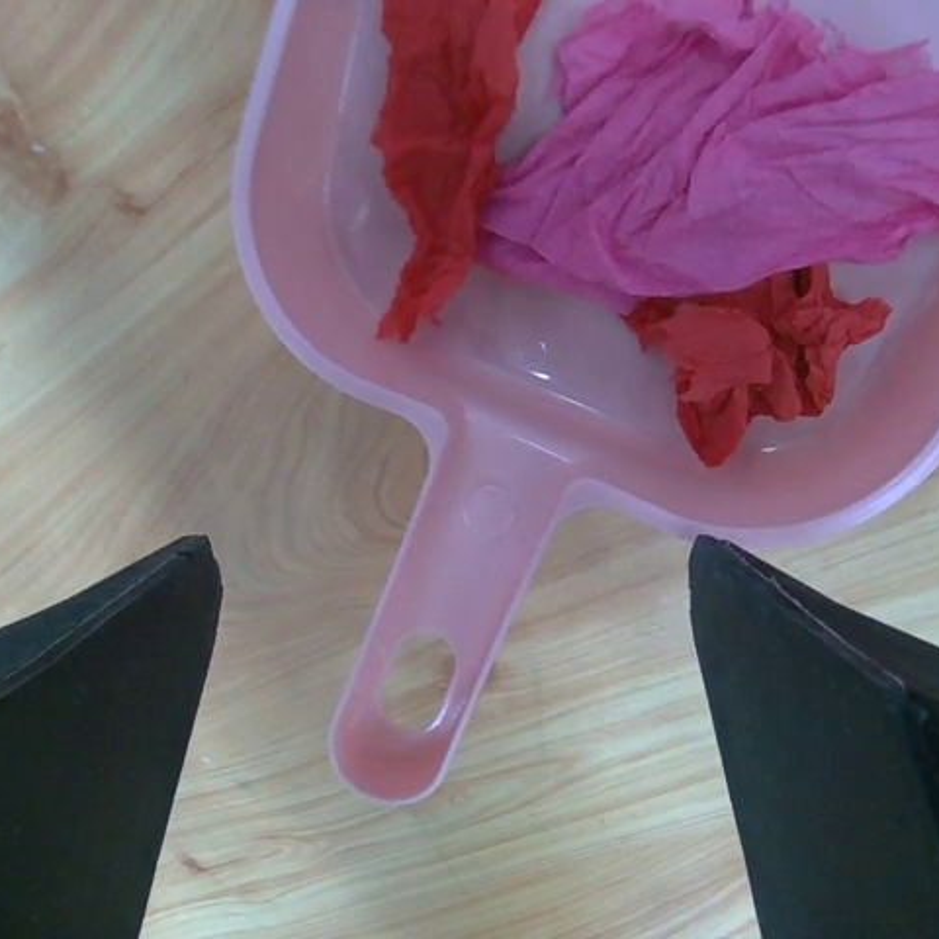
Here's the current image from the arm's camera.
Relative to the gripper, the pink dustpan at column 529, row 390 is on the right.
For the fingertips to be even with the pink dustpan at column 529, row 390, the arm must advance 5 centimeters.
